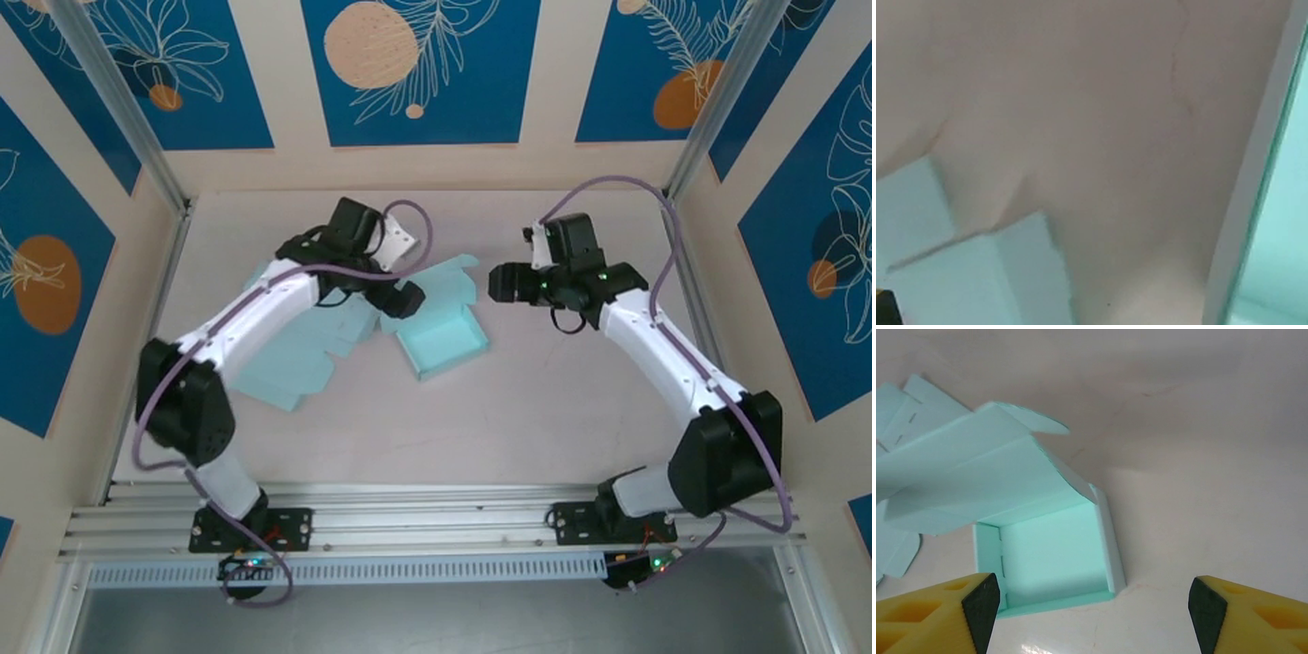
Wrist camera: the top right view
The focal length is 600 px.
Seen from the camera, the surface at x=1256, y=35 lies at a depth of 0.261 meters.
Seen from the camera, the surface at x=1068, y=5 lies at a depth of 0.277 meters.
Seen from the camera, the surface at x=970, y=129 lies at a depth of 0.280 meters.
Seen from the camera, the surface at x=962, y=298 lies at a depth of 0.274 meters.
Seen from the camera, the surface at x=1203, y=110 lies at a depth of 0.263 meters.
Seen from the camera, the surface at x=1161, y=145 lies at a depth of 0.266 meters.
